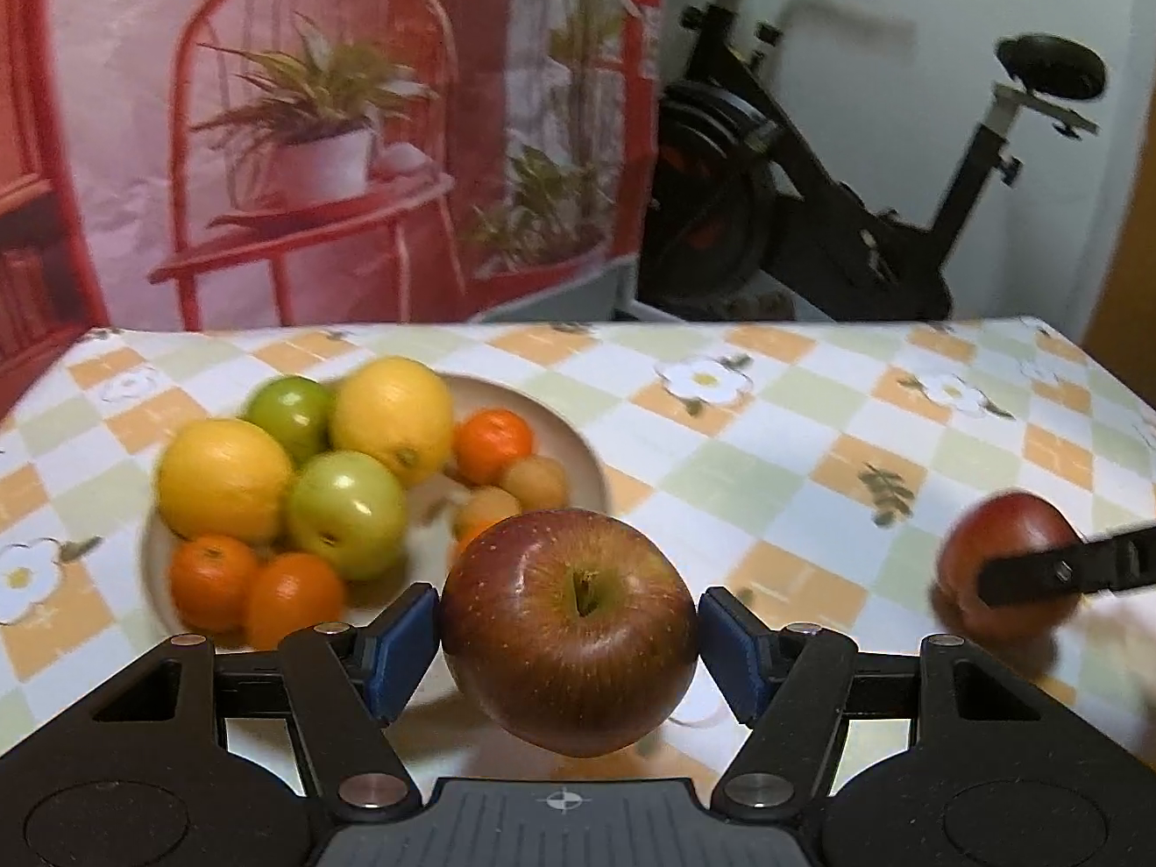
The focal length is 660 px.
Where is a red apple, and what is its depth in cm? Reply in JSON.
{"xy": [570, 631], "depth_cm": 13.3}
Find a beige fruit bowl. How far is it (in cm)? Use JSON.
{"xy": [575, 456], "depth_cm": 29.0}
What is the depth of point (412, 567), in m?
0.257
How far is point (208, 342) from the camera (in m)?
0.423
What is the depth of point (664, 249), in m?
1.412
